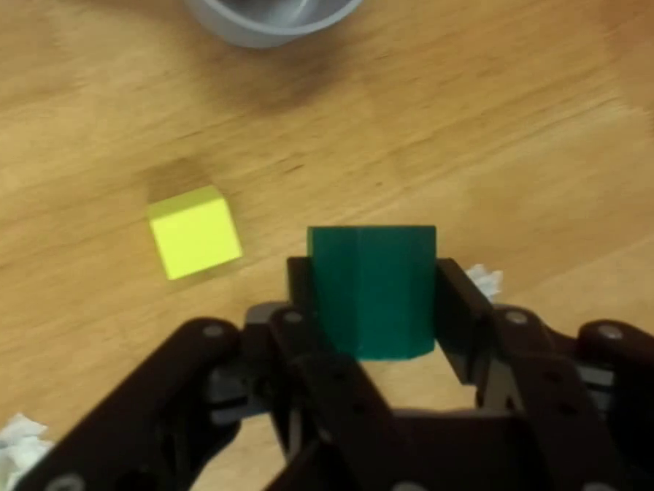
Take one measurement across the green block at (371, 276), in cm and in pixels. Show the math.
Actual size ~ 3.9 cm
Endpoints: (371, 226), (371, 360)
Size in the image = 360 - 226 = 134 px
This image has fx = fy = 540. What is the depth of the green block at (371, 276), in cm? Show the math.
Distance from the camera = focal length * actual size / size in the image = 540 * 3.9 / 134 = 15.7 cm
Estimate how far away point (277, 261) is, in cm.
27.9
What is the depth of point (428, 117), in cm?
28.7
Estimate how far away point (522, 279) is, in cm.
31.4
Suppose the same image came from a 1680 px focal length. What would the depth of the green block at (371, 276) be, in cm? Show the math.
Distance from the camera = focal length * actual size / size in the image = 1680 * 3.9 / 134 = 48.9 cm
